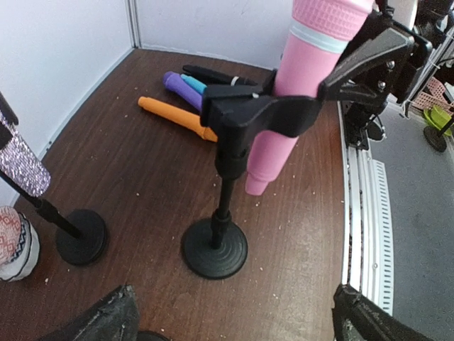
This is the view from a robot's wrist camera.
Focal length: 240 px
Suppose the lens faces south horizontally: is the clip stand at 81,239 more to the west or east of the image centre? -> east
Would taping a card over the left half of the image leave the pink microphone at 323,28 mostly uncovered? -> yes
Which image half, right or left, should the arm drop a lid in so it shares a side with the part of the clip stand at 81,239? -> left
